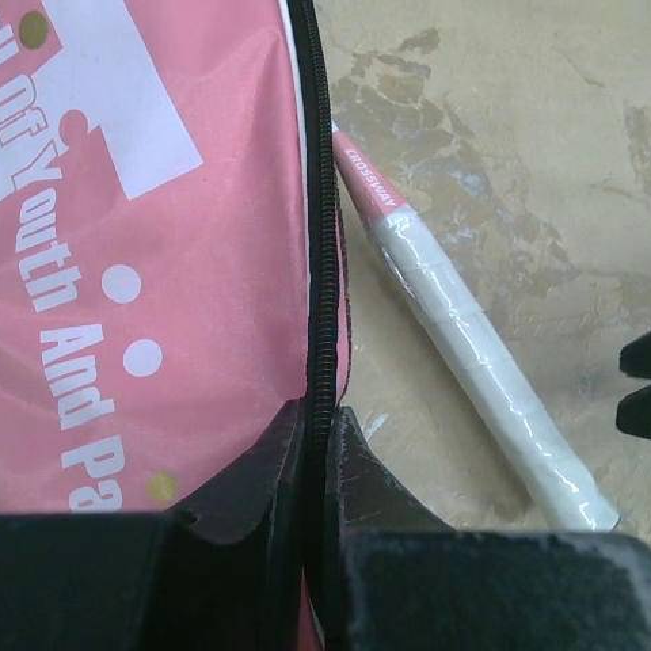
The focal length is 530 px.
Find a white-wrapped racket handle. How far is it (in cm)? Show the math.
Location: (559, 482)
Edges: (441, 352), (488, 321)
Size in pixels = √((488 - 441)² + (352 - 321)²) = 56 px
Real size ≈ 2.4 cm
Distance from the camera = focal length · real size / size in pixels = 530 · 2.4 / 56 = 22.7 cm
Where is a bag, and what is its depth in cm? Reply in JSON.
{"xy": [125, 294], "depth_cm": 16.7}
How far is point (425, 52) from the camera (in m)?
0.303
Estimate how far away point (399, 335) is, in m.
0.257
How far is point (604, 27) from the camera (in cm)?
37.2
